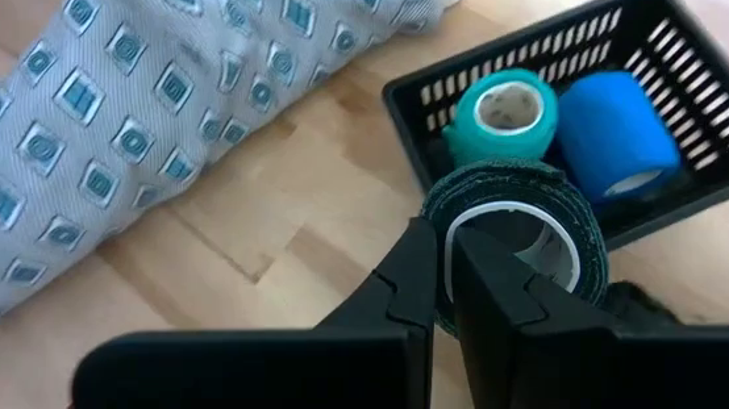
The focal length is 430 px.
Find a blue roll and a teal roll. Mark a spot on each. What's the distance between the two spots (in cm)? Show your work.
Blue roll: pixel (615, 138), depth ≈ 20.2 cm
Teal roll: pixel (504, 125), depth ≈ 22.1 cm
Gap in the image plane ≈ 4.9 cm
Depth gap = 22.1 − 20.2 = 1.9 cm
Total distance = √(gap in the image plane² + depth gap²) = √(4.9² + 1.9²) = 5.3 cm
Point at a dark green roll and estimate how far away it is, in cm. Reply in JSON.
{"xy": [492, 180], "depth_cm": 11.2}
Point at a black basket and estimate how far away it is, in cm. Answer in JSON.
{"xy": [632, 32], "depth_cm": 23.7}
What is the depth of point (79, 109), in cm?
19.7
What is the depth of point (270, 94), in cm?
24.1
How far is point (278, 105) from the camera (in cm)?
25.0
